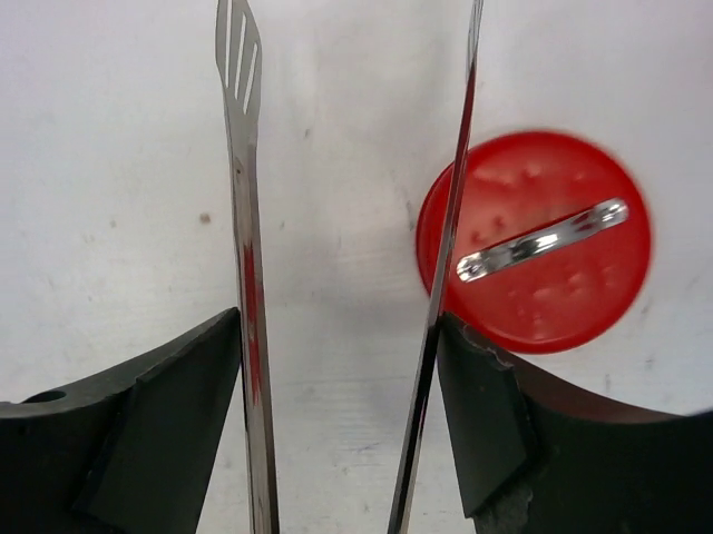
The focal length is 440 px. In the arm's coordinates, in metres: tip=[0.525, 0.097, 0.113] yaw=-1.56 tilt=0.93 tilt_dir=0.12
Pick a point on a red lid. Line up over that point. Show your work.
Red lid: at (550, 303)
Going straight down, the gripper lands at: (367, 310)
Error right in the image ≈ 0.087 m
Error up in the image ≈ 0.005 m
Image right, in the arm's axes = (cos(yaw), sin(yaw)) = (cos(-1.56), sin(-1.56)) = (0.011, -1.000)
Image up, in the arm's axes = (-sin(yaw), cos(yaw)) = (1.000, 0.011)
Move = error right · image right + error up · image up = 0.087 · (0.011, -1.000) + 0.005 · (1.000, 0.011) = (0.006, -0.087) m
Goal = tip + move = (0.525, 0.097) + (0.006, -0.087) = (0.531, 0.010) m
Distance to move = √(0.006² + (-0.087)²) = 0.087 m
Lined up before moving (within 0.02 m)? 0.087 ≥ 0.02, so no
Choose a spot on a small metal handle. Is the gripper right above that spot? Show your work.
Small metal handle: at (607, 214)
Going straight down, the gripper lands at: (367, 310)
Error right in the image ≈ 0.110 m
Error up in the image ≈ 0.045 m
Image right, in the arm's axes = (cos(yaw), sin(yaw)) = (cos(-1.56), sin(-1.56)) = (0.011, -1.000)
Image up, in the arm's axes = (-sin(yaw), cos(yaw)) = (1.000, 0.011)
Move = error right · image right + error up · image up = 0.110 · (0.011, -1.000) + 0.045 · (1.000, 0.011) = (0.046, -0.110) m
Goal = tip + move = (0.525, 0.097) + (0.046, -0.110) = (0.571, -0.013) m
Distance to move = √(0.046² + (-0.110)²) = 0.119 m
Lined up (within 0.02 m)? 0.119 ≥ 0.02, so no
